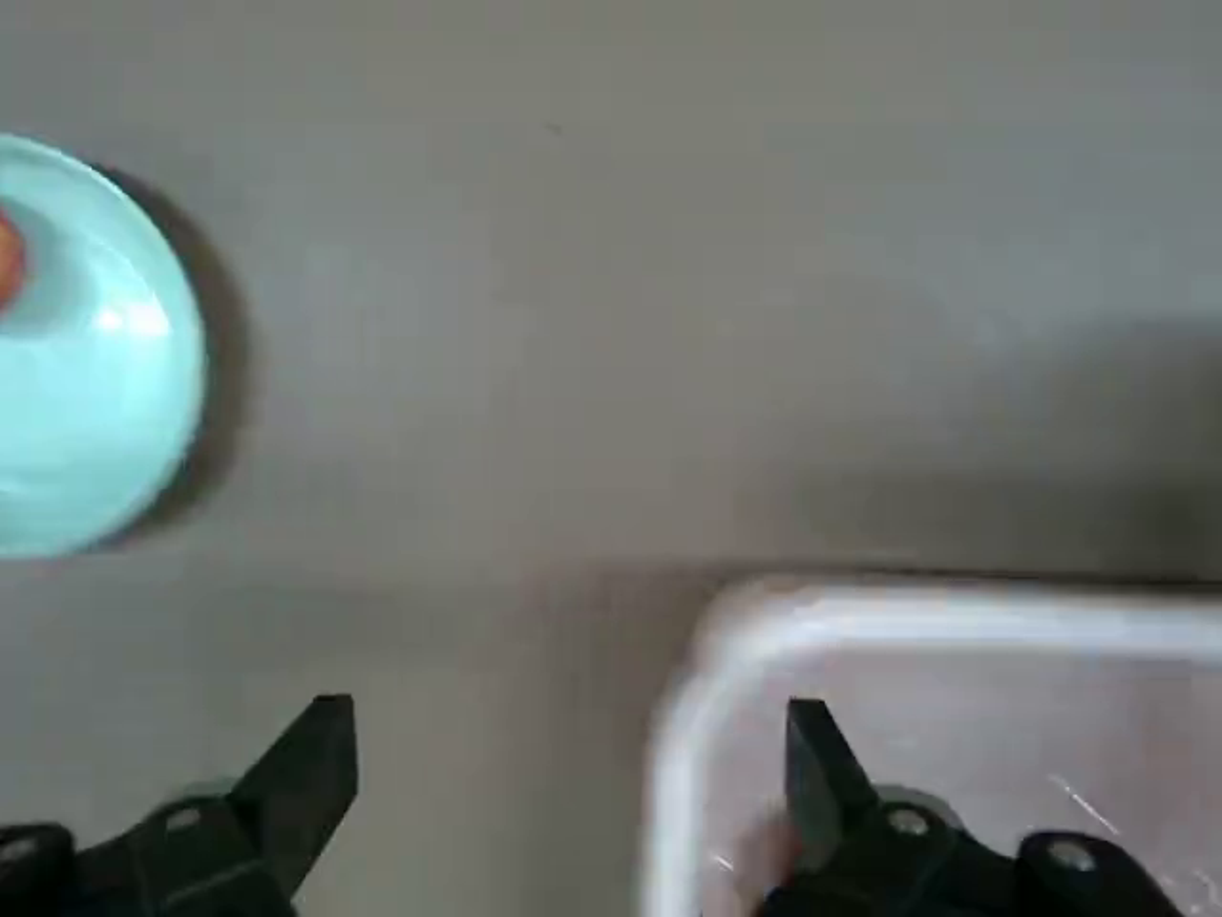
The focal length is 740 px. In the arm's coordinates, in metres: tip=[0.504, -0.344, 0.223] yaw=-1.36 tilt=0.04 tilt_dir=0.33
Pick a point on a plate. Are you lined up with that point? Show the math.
Plate: at (100, 329)
Going straight down, the gripper lands at: (607, 530)
Error right in the picture ≈ -0.252 m
Error up in the picture ≈ 0.104 m
Picture right, in the arm's axes = (cos(yaw), sin(yaw)) = (cos(-1.36), sin(-1.36)) = (0.209, -0.978)
Picture up, in the arm's axes = (-sin(yaw), cos(yaw)) = (0.978, 0.209)
Move = error right × picture right + error up × picture up = -0.252 × (0.209, -0.978) + 0.104 × (0.978, 0.209) = (0.049, 0.268) m
New position = tip + move = (0.504, -0.344) + (0.049, 0.268) = (0.553, -0.076) m
Distance to move = √(0.049² + 0.268²) = 0.272 m
Lined up (within 0.02 m)? 0.272 ≥ 0.02, so no
